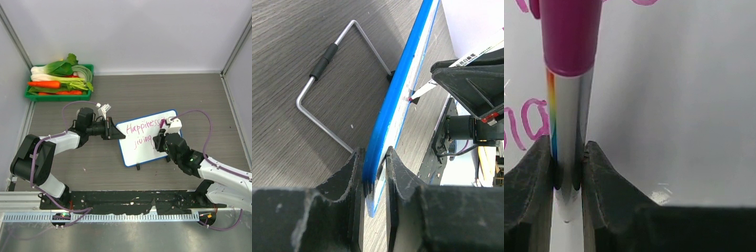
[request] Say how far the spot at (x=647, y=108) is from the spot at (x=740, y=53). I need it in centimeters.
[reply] Around 4.1 centimeters.
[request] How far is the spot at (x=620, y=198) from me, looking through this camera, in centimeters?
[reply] Around 8.9 centimeters.
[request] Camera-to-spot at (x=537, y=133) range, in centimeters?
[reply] Around 16.7 centimeters.
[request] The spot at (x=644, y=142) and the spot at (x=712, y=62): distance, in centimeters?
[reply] Around 4.4 centimeters.
